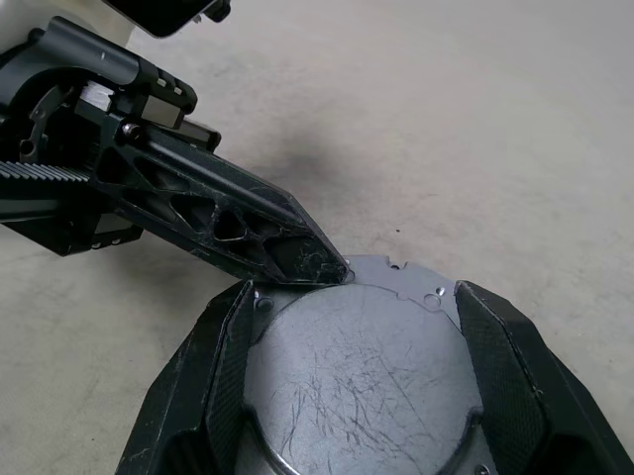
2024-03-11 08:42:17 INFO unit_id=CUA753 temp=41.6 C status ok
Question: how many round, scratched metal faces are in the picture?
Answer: there is one round, scratched face.

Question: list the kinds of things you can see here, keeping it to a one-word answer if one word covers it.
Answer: machinery

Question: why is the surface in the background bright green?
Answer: it isn't green, the background surface is a pale grey.

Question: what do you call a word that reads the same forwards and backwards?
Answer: a palindrome

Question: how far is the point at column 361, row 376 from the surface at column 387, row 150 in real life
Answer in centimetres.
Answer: Around 15.2cm.

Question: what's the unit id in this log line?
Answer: CUA753

